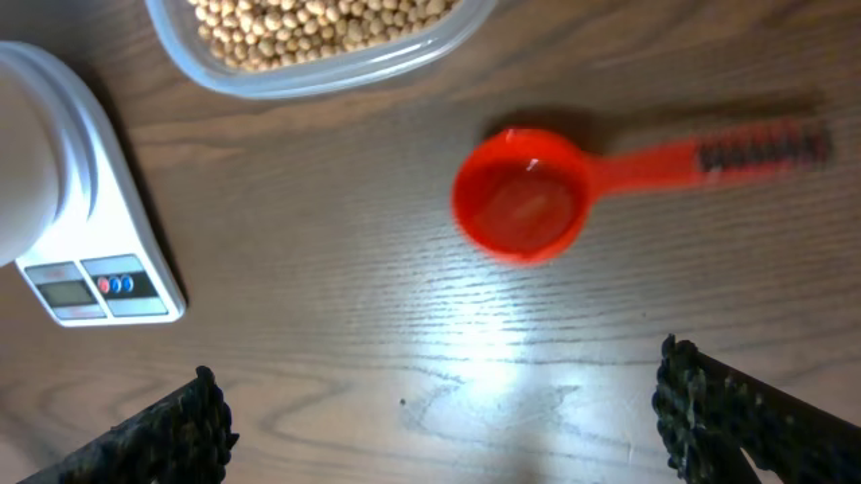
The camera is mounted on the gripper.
1. Euclidean distance, fingertips → the scale seen at x=94, y=269? Round it.
0.36m
2. How far apart sideways are the gripper tips and the scoop seen at x=530, y=183, and in what direction? Round it.
right by 0.05m
3. Tool tip moves 0.3m along its heading. Still short of the scoop seen at x=530, y=183 afterwards? Reply YES or NO.
NO
